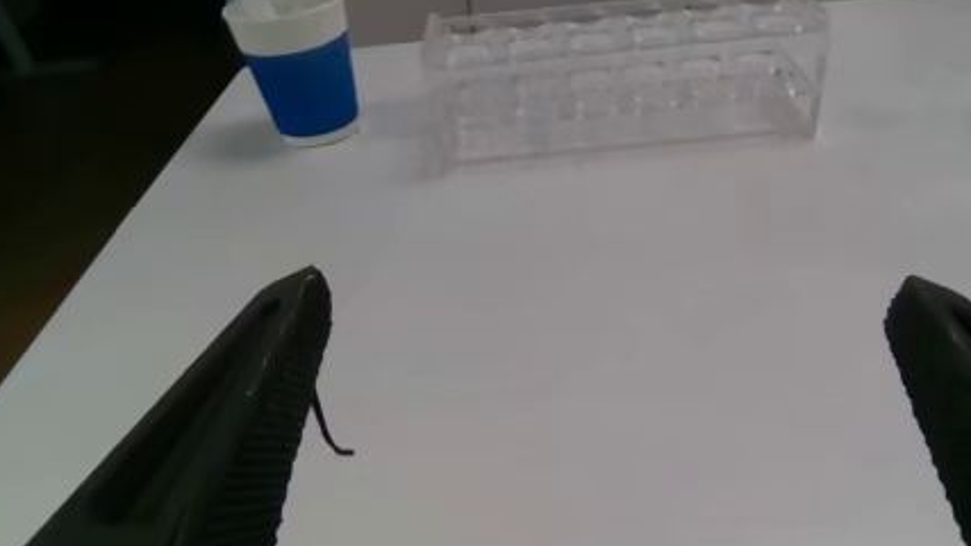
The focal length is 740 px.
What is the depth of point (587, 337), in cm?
33.6
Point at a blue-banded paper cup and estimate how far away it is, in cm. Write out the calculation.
Pixel: (296, 42)
Endpoints: (254, 71), (351, 58)
Size in pixels = sqrt((351 - 254)**2 + (71 - 58)**2) = 98 px
Real size ~ 6.2 cm
Depth = focal length * real size / size in pixels = 740 * 6.2 / 98 = 46.8 cm
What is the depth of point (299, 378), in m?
0.104
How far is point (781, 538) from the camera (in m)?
0.250
